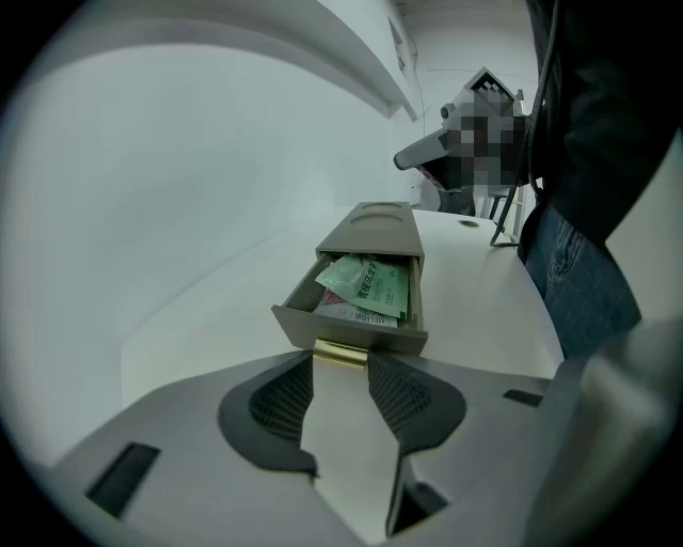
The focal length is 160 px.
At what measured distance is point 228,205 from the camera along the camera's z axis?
32.5cm

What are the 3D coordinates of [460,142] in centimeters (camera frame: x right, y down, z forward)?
(14.1, -15.5, 13.4)

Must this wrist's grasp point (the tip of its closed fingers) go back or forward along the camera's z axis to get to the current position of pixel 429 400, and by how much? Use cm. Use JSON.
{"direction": "back", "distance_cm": 5.7}

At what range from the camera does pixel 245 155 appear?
1.046 feet

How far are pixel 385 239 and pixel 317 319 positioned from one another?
123 millimetres

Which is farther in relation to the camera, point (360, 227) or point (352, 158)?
point (352, 158)

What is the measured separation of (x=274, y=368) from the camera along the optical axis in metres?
0.078

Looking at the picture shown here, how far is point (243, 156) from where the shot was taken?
31.5cm

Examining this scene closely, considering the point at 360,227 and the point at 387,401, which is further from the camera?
the point at 360,227

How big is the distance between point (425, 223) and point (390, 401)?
44.3 cm

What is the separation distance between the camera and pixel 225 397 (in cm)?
4.6

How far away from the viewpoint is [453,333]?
0.147m

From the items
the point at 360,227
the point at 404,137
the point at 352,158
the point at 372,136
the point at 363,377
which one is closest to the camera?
the point at 363,377

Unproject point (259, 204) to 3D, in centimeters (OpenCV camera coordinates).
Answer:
(-22.6, -18.8, 39.7)

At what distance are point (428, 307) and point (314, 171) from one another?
588 mm

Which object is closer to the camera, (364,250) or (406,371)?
(406,371)

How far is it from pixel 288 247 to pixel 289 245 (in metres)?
0.011

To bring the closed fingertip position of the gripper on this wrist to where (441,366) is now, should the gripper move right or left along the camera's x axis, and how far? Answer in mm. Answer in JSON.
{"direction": "right", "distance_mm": 46}

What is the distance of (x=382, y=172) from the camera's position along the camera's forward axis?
1097mm

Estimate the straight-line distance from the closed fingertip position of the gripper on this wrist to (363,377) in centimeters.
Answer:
3.3

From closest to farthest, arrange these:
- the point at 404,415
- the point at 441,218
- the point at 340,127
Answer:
the point at 404,415, the point at 441,218, the point at 340,127

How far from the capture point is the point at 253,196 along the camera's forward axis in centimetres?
37.4

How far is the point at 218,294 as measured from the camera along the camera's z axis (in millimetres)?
251

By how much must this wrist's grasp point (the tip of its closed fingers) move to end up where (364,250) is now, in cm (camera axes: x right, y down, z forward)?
(1.6, -7.7, 5.8)

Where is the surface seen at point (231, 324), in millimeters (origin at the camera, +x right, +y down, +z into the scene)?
(-154, 72, 193)

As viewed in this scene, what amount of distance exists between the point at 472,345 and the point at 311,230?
0.441 metres

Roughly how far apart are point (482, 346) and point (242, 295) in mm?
334
